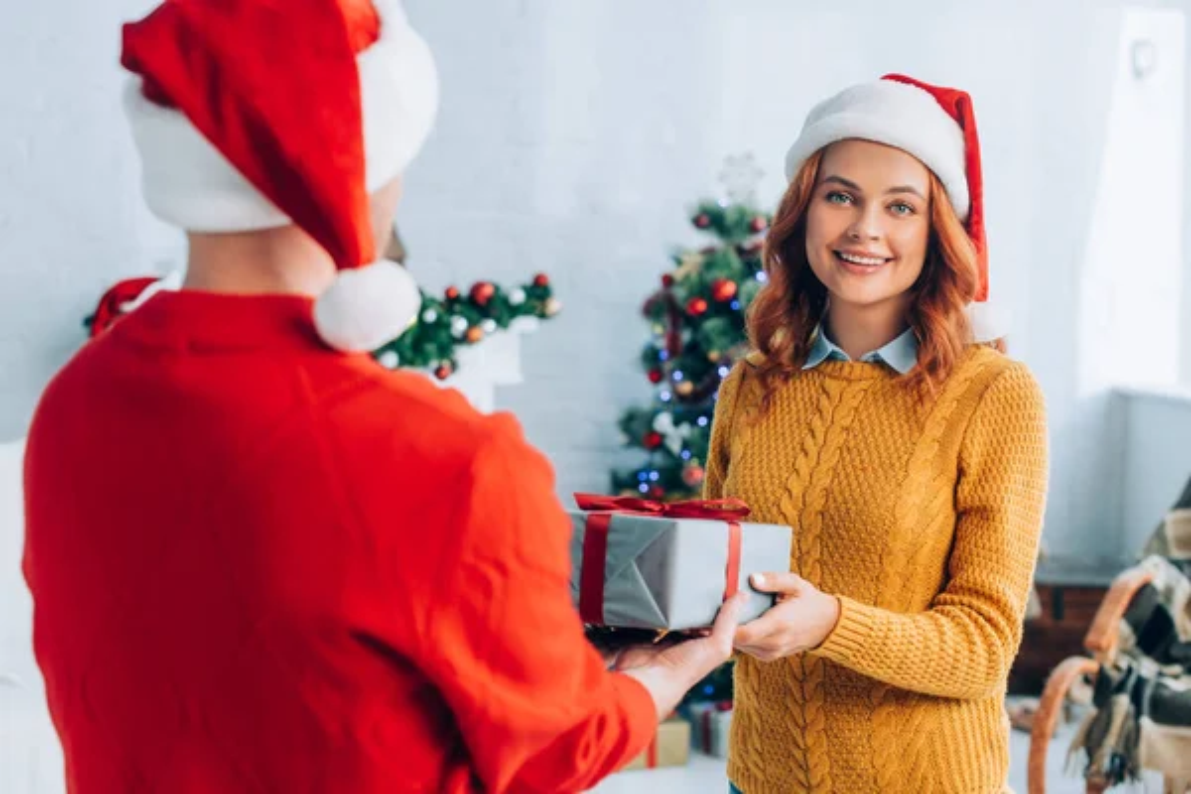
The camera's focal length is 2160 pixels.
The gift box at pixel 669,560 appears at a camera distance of 2.13 m.
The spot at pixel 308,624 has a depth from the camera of 1.59 m.
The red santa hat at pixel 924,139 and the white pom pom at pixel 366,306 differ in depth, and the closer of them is the white pom pom.
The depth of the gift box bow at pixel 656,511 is 2.20 m.
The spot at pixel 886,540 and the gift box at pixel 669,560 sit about 0.30 m from each other.
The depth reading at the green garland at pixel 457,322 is 4.60 m.
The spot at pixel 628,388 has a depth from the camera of 5.45 m.
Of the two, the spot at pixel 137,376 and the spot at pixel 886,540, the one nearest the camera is the spot at pixel 137,376.
